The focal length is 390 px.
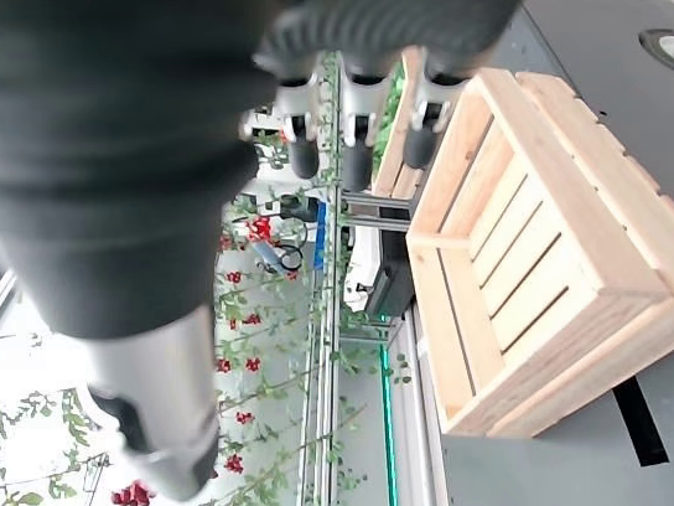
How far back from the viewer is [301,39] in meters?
0.087

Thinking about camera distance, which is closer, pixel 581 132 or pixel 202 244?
pixel 202 244

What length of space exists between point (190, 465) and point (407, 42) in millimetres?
99

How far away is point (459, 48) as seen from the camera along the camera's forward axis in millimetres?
93

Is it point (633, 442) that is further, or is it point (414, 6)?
point (633, 442)

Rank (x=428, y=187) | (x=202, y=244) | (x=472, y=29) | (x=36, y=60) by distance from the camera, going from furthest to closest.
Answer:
(x=428, y=187)
(x=472, y=29)
(x=202, y=244)
(x=36, y=60)

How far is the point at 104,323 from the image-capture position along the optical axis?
0.193ft

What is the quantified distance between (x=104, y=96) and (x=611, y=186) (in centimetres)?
42.8

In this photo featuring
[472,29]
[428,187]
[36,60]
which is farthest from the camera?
[428,187]

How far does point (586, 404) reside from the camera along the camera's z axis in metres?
0.445

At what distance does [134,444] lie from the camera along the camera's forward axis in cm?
6.6

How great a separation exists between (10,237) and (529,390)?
0.459m

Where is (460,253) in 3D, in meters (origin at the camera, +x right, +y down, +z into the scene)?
(0.213, 0.002, 0.704)

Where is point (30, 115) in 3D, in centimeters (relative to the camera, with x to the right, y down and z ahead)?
(-3.7, -1.7, 4.6)

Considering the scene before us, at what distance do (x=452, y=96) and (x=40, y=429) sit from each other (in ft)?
3.558

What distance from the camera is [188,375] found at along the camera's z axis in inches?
2.65

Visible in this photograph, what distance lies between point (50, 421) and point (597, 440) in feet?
3.387

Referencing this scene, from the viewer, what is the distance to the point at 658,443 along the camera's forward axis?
1.190ft

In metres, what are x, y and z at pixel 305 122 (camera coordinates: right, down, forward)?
(-0.013, -0.054, 0.164)

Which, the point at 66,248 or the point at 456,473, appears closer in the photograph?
the point at 66,248

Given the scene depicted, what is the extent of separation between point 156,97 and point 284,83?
101 mm

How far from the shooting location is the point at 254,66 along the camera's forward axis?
59 mm

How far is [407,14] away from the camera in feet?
0.268
